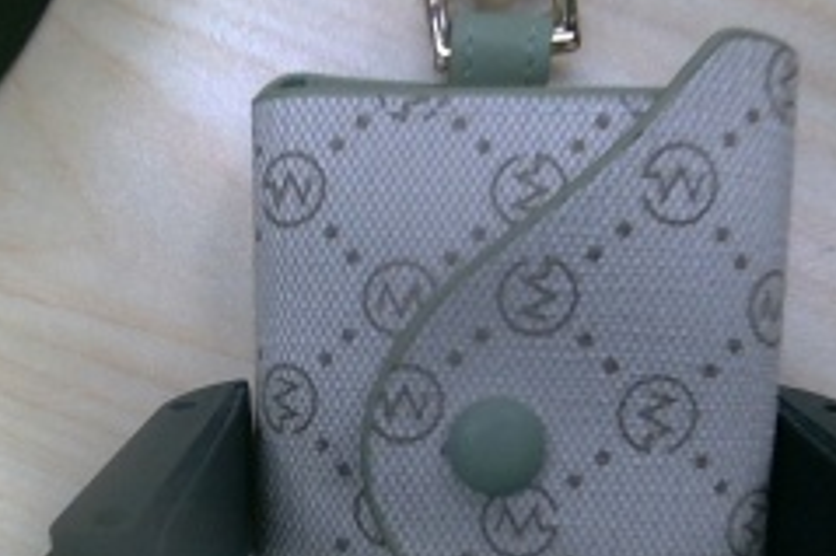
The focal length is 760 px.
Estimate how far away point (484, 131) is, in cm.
8.4
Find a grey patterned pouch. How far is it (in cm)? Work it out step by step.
Position in the image: (522, 438)
Edge pixels: (264, 415), (771, 420)
Apparent span = √((771 - 264)² + (420 - 415)²) = 507 px
Physical span ≈ 5.8 cm
Distance from the camera = focal length · physical span / apparent span = 760 · 5.8 / 507 = 8.7 cm
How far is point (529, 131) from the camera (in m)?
0.084
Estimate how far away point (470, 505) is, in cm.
8.1
